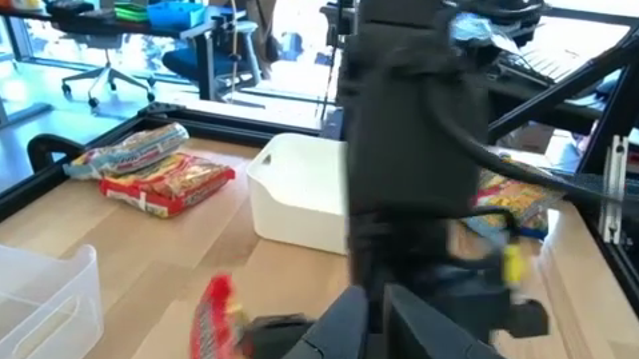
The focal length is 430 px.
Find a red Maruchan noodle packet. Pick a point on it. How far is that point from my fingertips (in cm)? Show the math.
Where the fingertips would meet: at (372, 301), depth ~ 11.0 cm
Red Maruchan noodle packet: at (163, 188), depth ~ 52.5 cm
Ahead = object depth - fingertip depth = 52.5 - 11.0 = 41.5 cm
Right of the fingertips ~ -21.5 cm
Down from the fingertips ~ -6.5 cm
Straight-line distance = sqrt(ahead**2 + right**2 + down**2) = sqrt(41.5**2 + (-21.5)**2 + (-6.5)**2) = 47.2 cm
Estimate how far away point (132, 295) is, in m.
0.42
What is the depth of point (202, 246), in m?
0.49
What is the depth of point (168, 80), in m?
3.47
